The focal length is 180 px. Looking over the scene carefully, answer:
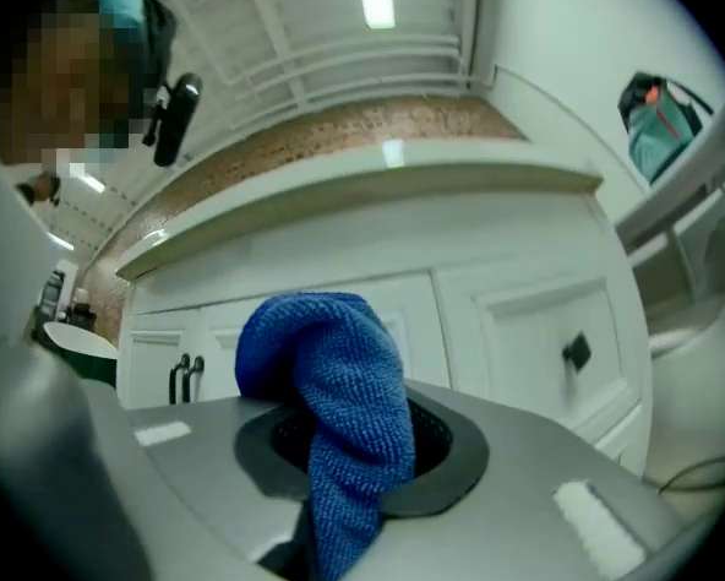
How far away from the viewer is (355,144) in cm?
93.5

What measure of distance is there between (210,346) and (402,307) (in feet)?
0.75

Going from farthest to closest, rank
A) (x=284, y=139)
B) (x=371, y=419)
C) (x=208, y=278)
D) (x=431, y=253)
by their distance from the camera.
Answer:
1. (x=284, y=139)
2. (x=208, y=278)
3. (x=431, y=253)
4. (x=371, y=419)

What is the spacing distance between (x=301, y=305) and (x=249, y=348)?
0.03 metres

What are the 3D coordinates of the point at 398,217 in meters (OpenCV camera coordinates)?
(0.040, -0.080, 0.192)

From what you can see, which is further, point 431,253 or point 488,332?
point 431,253

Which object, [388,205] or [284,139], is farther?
[284,139]

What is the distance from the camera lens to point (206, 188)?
1111 mm

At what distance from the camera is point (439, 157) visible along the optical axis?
0.16 metres

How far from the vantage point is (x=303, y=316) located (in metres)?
0.06

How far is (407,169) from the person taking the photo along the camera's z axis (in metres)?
0.17

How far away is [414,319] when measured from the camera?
0.16 m

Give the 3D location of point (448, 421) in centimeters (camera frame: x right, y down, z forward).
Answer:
(3.0, 4.5, 5.3)

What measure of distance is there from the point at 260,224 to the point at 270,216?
0.02m

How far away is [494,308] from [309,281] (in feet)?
0.60

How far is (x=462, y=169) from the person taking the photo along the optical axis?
0.543ft

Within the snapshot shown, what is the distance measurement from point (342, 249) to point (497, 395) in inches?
8.07

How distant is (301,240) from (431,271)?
0.15 metres

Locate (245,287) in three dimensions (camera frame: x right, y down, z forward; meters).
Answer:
(-0.139, -0.003, 0.199)

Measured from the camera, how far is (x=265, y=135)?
3.933 ft

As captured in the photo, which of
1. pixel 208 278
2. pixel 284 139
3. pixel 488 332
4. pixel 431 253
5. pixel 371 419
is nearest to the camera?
pixel 371 419

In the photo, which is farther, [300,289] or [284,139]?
[284,139]

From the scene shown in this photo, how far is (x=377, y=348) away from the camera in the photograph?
0.06 metres
